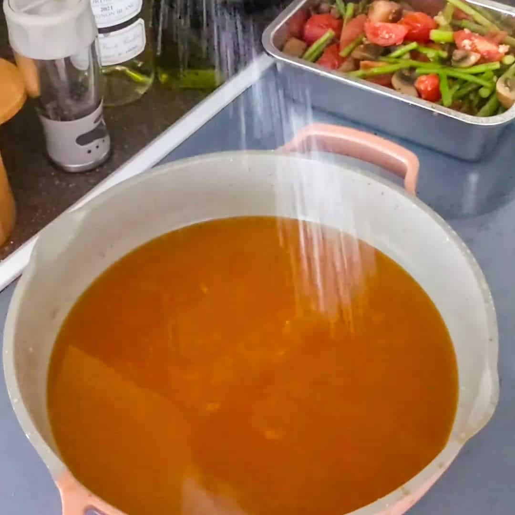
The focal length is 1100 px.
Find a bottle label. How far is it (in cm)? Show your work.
Position in the image: (122, 44)
Endpoints: (100, 58), (144, 29)
Apparent size = sqrt((144 - 100)^2 + (58 - 29)^2) = 53 px
Physical size: about 4.1 cm
Distance = focal length * physical size / apparent size = 1100 * 4.1 / 53 = 85.1 cm
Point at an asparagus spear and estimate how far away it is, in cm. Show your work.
Position in the image: (454, 75)
Endpoints: (417, 68), (491, 83)
Apparent size = sqrt((491 - 417)^2 + (83 - 68)^2) = 76 px
Physical size: about 5.9 cm
Distance = focal length * physical size / apparent size = 1100 * 5.9 / 76 = 85.4 cm
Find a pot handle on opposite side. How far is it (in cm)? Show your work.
Position in the image: (358, 149)
Endpoints: (297, 134), (418, 167)
Apparent size = sqrt((418 - 297)^2 + (167 - 134)^2) = 125 px
Physical size: about 8.5 cm
Distance = focal length * physical size / apparent size = 1100 * 8.5 / 125 = 74.8 cm
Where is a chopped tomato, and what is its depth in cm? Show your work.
Position in the image: (479, 46)
Endpoints: (454, 34), (503, 56)
Apparent size = sqrt((503 - 454)^2 + (56 - 34)^2) = 54 px
Physical size: about 4.3 cm
Distance = focal length * physical size / apparent size = 1100 * 4.3 / 54 = 87.6 cm
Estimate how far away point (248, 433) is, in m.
0.678
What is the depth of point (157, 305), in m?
0.735
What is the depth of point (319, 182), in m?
0.737
